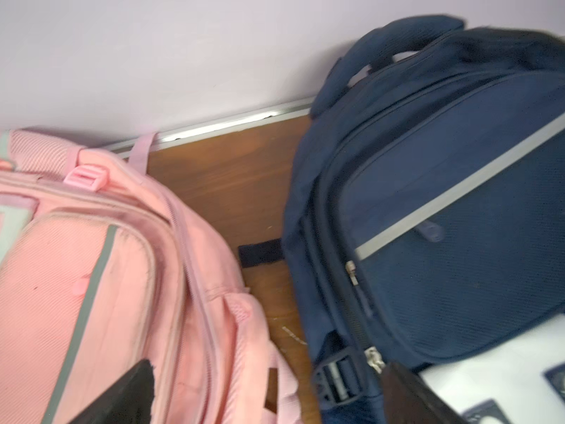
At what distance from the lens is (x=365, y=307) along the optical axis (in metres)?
0.181

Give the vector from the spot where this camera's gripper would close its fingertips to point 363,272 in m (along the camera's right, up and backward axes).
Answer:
(0.066, 0.010, -0.084)

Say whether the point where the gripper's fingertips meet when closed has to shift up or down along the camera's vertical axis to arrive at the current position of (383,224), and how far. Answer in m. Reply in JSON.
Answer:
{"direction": "up", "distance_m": 0.043}

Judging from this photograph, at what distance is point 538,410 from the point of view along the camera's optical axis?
0.169 m

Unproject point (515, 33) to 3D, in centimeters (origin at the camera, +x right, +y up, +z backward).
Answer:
(19.6, 14.2, -22.0)

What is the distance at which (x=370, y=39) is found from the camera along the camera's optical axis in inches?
8.75

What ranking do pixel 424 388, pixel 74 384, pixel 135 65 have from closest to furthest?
pixel 424 388 < pixel 74 384 < pixel 135 65

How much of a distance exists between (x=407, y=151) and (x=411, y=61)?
0.076 metres

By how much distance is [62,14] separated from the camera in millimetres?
196

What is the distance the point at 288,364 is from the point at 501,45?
31.9 centimetres

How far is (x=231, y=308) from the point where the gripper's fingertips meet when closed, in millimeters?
100

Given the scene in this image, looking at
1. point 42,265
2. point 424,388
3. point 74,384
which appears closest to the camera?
point 424,388

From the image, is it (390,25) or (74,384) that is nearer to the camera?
(74,384)

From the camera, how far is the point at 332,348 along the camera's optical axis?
18.8cm

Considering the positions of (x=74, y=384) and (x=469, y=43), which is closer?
(x=74, y=384)

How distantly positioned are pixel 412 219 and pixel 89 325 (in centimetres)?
26.9

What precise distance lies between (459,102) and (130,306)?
12.26 inches

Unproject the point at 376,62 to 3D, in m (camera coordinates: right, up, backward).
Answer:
(0.087, 0.133, -0.234)

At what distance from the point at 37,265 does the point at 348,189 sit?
278 mm

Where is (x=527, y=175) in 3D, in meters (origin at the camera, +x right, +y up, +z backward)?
(0.183, 0.026, -0.194)

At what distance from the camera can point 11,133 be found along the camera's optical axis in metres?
0.234

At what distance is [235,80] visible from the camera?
0.283 meters

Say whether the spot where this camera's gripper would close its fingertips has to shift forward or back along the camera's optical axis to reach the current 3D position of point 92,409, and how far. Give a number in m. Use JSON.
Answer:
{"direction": "back", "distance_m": 0.034}

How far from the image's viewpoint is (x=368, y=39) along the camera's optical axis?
8.76 inches

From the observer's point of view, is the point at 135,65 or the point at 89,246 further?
the point at 135,65

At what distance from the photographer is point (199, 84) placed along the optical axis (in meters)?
0.278

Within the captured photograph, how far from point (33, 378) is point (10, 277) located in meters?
0.085
